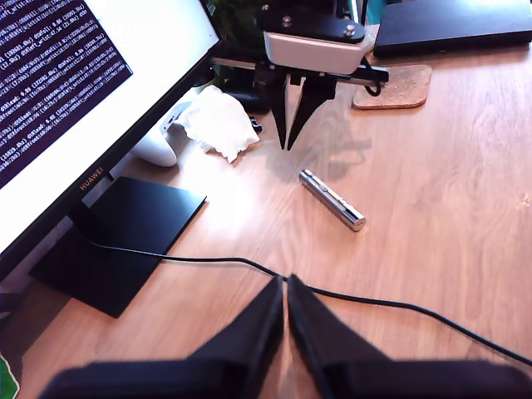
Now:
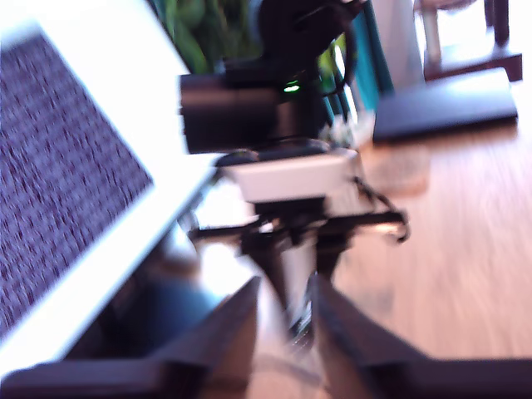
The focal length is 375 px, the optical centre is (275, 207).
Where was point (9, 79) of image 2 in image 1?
out of view
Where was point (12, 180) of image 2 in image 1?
out of view
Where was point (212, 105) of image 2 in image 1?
moved
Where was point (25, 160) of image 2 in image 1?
out of view
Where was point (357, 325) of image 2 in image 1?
on the gripper
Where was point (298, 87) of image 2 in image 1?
moved
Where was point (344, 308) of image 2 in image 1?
on the gripper
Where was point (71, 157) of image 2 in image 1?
out of view
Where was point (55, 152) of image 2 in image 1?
out of view
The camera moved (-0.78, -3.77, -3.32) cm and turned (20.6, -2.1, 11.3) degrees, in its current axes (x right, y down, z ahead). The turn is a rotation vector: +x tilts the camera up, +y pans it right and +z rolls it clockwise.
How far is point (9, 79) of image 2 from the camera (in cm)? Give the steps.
Same point in image 1: out of view, so can't triangulate
Depth ≈ 39.9 cm
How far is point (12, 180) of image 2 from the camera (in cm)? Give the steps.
Same point in image 1: out of view, so can't triangulate
Depth ≈ 37.4 cm
